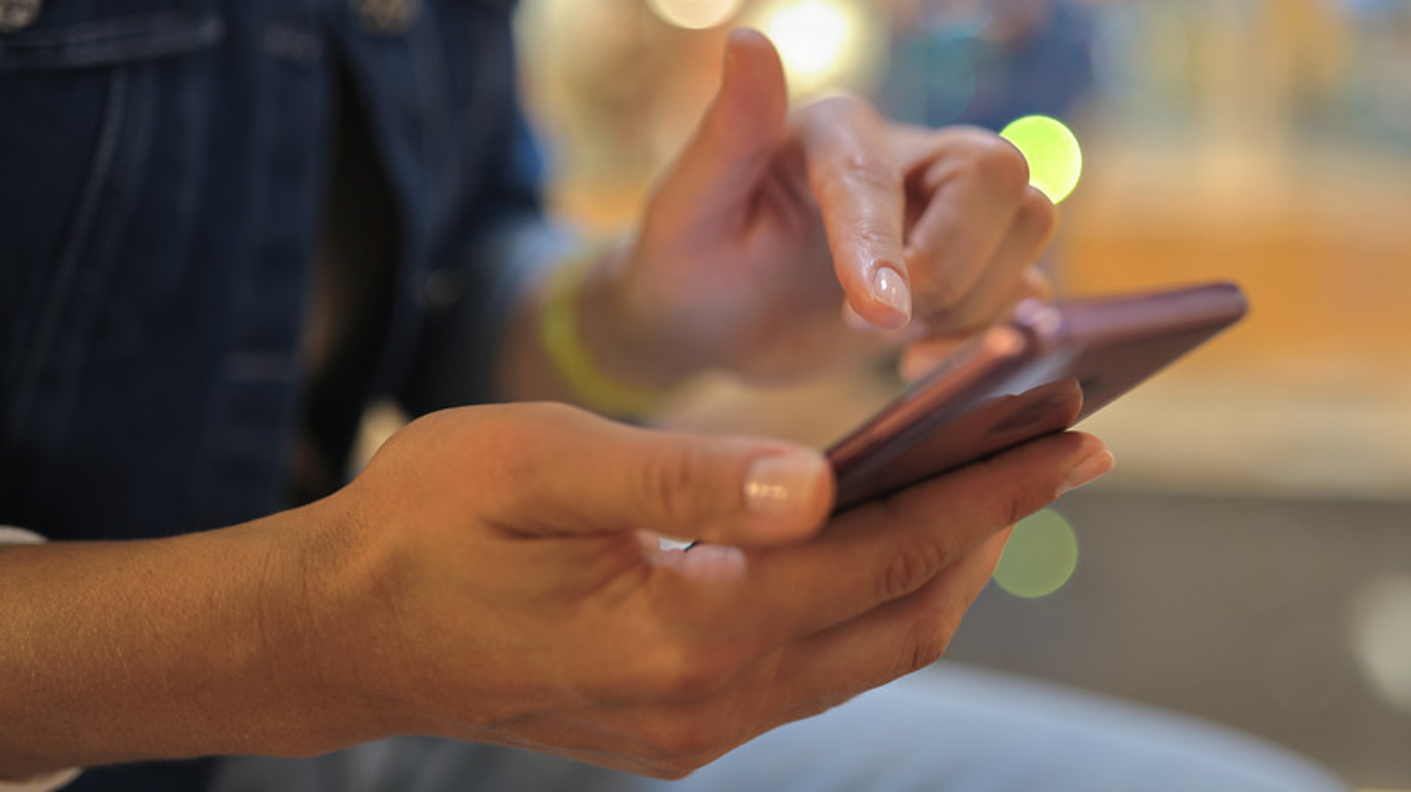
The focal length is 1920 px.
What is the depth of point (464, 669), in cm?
34.8
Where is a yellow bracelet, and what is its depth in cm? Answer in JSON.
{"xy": [579, 353], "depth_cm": 59.5}
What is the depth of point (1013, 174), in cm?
43.2
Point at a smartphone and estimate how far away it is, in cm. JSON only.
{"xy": [1026, 384], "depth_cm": 32.9}
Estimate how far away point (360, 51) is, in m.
0.56
